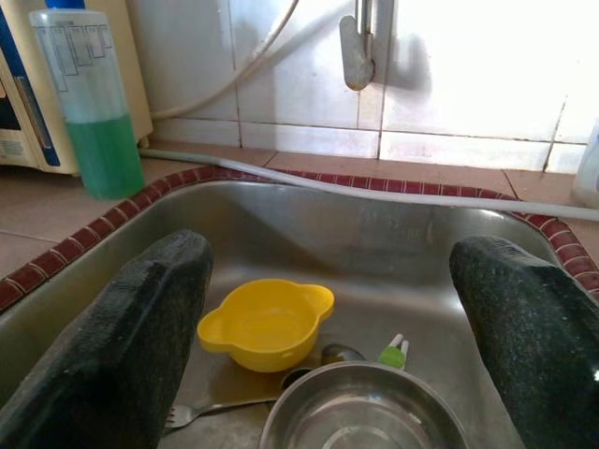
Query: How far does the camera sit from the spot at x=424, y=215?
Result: 40.9 centimetres
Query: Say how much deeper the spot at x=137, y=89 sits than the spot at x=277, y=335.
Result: 10.2 centimetres
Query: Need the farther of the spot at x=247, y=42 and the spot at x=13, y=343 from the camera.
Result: the spot at x=247, y=42
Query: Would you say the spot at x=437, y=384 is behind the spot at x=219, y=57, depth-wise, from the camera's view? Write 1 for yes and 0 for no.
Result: 0
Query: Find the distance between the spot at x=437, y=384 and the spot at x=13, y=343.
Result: 36.4 centimetres
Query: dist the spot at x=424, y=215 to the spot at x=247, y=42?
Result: 29.9 centimetres
